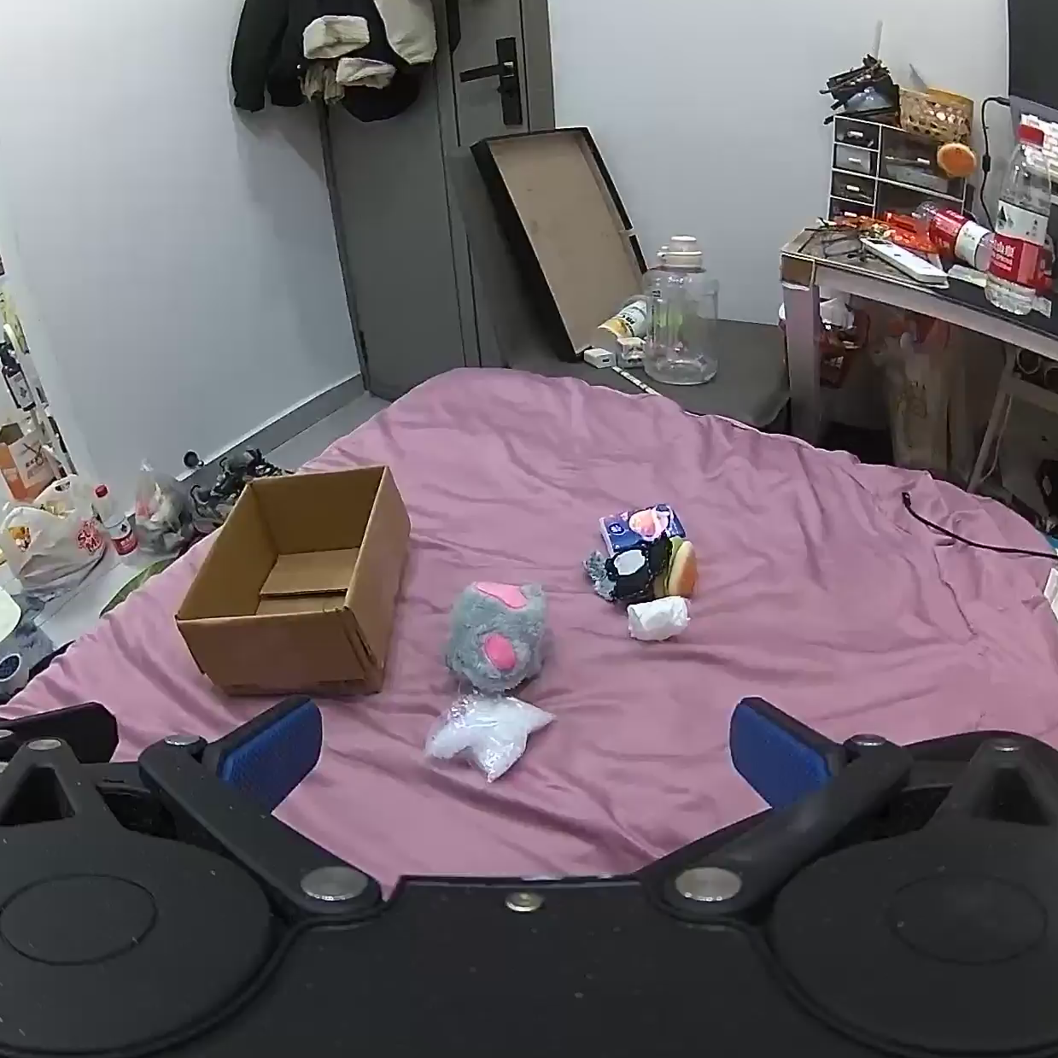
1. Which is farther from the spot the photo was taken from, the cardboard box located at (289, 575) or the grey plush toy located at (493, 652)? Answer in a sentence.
When the cardboard box located at (289, 575) and the grey plush toy located at (493, 652) are compared by camera distance, the farther is the cardboard box.
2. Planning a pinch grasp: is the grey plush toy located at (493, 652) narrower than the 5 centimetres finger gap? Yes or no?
no
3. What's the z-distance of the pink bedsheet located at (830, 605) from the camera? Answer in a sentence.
The z-distance from the camera to the pink bedsheet located at (830, 605) is 52 centimetres.
